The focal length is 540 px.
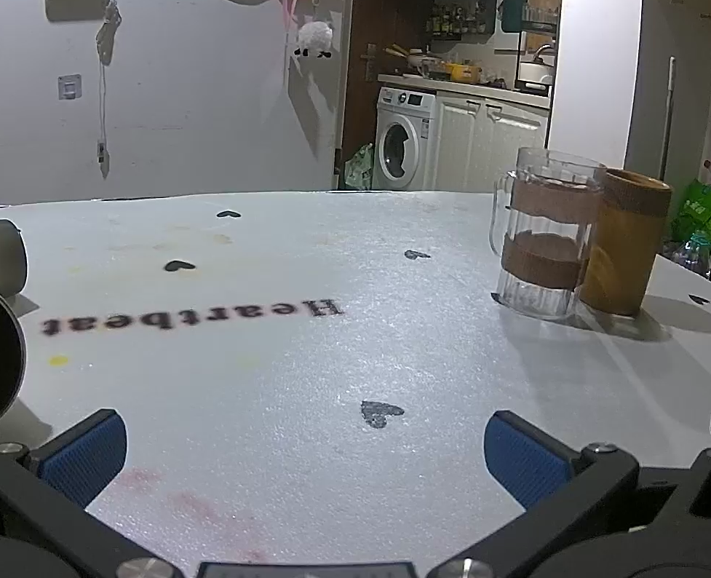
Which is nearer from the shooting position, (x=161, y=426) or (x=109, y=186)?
(x=161, y=426)

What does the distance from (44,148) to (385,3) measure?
9.471ft

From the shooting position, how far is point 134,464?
228 millimetres

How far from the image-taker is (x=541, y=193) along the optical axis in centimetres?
40.3

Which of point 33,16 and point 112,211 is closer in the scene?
point 112,211

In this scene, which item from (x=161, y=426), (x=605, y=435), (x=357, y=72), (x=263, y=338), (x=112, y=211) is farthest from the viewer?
(x=357, y=72)

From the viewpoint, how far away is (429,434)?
279 mm

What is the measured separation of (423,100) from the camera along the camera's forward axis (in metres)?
2.889

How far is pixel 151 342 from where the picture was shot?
33.4cm

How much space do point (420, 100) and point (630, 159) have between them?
1.467 m

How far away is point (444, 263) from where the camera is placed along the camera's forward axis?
0.531 m

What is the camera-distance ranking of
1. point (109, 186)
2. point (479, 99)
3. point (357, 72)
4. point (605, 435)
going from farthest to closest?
point (357, 72)
point (479, 99)
point (109, 186)
point (605, 435)

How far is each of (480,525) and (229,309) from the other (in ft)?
0.801

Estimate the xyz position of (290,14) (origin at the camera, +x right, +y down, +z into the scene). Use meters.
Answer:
(-0.142, -0.649, 1.166)

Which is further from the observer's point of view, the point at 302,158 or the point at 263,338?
the point at 302,158

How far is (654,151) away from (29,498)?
2.095 meters

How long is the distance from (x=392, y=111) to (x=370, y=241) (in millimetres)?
2820

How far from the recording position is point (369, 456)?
0.849ft

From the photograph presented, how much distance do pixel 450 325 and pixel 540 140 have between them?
1.956 m

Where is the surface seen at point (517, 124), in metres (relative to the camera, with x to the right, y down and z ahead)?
(0.721, -0.716, 2.238)

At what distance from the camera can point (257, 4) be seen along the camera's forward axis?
3.736 feet

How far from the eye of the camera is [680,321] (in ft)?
1.494

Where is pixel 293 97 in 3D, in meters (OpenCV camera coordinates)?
(-0.146, -0.468, 1.269)
